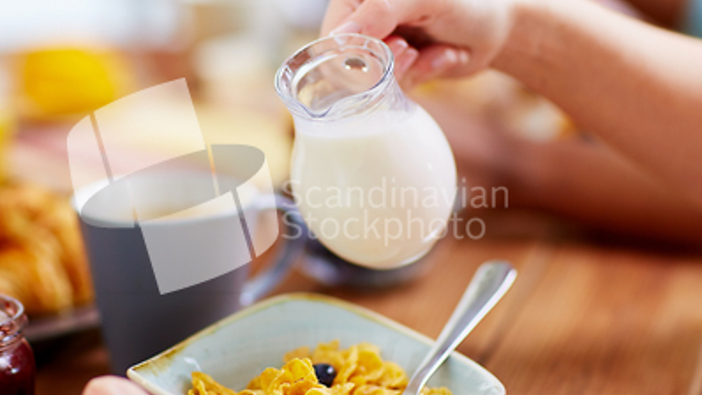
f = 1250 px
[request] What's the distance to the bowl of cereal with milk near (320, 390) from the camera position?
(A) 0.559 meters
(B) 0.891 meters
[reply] (A) 0.559 meters
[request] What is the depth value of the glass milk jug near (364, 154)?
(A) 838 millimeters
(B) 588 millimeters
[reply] (B) 588 millimeters
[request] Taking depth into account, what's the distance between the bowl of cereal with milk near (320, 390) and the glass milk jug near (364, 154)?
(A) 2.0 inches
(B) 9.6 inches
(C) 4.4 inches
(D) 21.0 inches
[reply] (C) 4.4 inches
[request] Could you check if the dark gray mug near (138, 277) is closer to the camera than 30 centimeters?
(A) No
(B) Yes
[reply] (A) No
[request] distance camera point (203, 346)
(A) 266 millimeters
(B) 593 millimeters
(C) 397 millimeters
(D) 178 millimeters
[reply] (B) 593 millimeters
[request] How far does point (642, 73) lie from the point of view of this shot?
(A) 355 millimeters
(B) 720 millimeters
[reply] (B) 720 millimeters
